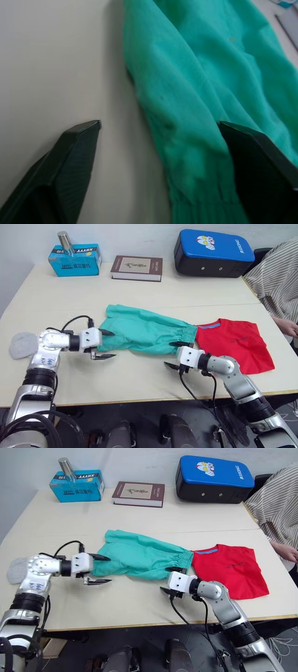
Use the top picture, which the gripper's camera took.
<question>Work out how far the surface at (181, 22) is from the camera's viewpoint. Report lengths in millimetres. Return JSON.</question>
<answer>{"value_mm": 133}</answer>
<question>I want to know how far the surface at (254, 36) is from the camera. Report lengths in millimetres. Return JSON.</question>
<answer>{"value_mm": 203}</answer>
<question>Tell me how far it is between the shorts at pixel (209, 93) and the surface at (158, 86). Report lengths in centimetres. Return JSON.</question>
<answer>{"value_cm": 3.2}</answer>
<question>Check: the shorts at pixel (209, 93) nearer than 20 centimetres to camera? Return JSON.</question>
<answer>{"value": true}</answer>
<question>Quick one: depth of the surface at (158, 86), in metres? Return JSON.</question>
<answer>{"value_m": 0.086}</answer>
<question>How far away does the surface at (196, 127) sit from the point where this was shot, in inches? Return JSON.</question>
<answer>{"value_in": 3.1}</answer>
